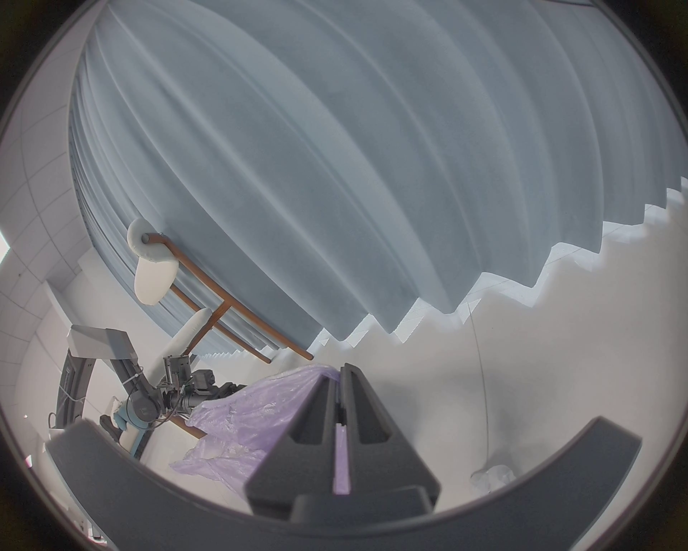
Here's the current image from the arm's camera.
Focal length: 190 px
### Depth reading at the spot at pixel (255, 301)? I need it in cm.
60.2 cm.

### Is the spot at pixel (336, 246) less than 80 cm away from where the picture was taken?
Yes.

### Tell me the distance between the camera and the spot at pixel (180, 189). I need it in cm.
45.3 cm.

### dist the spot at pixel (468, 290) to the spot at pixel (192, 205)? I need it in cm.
85.0 cm.

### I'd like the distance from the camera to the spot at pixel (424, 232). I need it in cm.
32.2 cm.

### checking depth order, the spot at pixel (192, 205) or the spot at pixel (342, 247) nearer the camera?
The spot at pixel (342, 247).

